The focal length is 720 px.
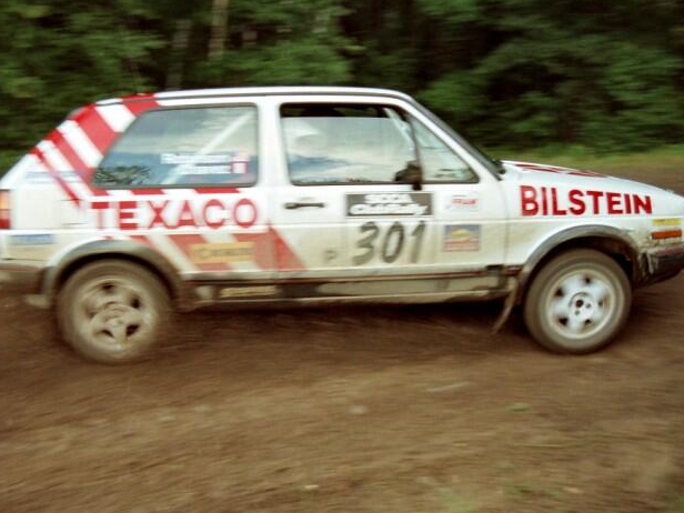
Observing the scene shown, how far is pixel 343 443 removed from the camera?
375 cm

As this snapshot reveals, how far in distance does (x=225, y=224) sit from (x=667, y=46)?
11.3 meters

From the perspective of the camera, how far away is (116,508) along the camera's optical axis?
10.7 feet

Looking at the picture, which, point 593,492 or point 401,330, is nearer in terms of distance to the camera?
point 593,492

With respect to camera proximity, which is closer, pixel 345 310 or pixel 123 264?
pixel 123 264

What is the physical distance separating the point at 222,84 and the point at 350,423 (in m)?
9.36

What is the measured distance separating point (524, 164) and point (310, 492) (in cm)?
298

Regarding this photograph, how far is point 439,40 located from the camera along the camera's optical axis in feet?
49.7

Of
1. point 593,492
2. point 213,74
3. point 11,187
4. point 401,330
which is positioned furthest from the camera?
point 213,74

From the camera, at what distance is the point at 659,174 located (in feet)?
32.9

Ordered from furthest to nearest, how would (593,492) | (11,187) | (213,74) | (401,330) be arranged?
(213,74) → (401,330) → (11,187) → (593,492)

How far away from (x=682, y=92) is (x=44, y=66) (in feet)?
34.6

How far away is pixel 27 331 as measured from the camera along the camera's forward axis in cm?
523

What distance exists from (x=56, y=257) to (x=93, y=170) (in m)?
0.58

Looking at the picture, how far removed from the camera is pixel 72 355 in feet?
15.9

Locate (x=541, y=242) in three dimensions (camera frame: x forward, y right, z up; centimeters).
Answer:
(471, 128, 9)

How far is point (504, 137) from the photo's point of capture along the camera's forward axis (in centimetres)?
1403

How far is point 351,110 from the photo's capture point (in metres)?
4.68

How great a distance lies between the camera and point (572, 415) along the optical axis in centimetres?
397

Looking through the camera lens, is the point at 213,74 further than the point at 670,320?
Yes

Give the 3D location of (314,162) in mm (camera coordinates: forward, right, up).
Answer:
(4556, -172, 590)

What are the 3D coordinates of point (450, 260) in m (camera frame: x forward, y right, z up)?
(4.71, 0.70, -0.03)

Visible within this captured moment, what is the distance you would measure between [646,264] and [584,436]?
1.60 m
